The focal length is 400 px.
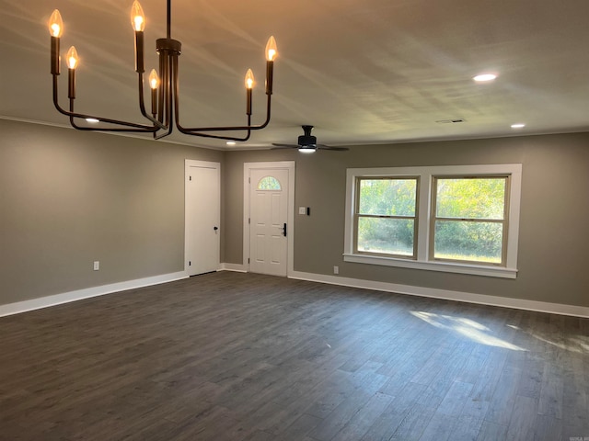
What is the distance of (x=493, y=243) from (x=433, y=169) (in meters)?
1.40

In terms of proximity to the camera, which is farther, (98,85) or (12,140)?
(12,140)

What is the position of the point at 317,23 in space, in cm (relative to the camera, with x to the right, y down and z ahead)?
(12, -101, 206)

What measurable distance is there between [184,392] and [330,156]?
16.0 ft

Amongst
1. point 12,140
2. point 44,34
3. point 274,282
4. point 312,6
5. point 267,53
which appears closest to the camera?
point 267,53

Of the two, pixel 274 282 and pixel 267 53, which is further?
pixel 274 282

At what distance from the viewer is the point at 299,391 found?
10.5 ft

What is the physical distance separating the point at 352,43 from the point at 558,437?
2.81 m

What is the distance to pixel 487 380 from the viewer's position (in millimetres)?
3436

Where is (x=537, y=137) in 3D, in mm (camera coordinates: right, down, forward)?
(3300, -1129, 5465)

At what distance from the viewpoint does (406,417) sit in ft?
9.31

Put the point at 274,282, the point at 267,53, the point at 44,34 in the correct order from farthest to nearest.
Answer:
the point at 274,282, the point at 44,34, the point at 267,53

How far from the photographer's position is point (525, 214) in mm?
5562

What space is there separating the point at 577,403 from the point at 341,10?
3283 millimetres

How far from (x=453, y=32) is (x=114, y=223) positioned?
5470 mm

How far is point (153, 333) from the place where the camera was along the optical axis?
4457 mm

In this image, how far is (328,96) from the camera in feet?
11.7

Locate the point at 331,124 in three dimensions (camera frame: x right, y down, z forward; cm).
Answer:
(46, -118, 495)

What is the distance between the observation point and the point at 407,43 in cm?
231

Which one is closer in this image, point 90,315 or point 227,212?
point 90,315

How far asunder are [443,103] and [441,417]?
8.74 feet

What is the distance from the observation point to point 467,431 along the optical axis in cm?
268

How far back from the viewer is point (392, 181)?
6652mm
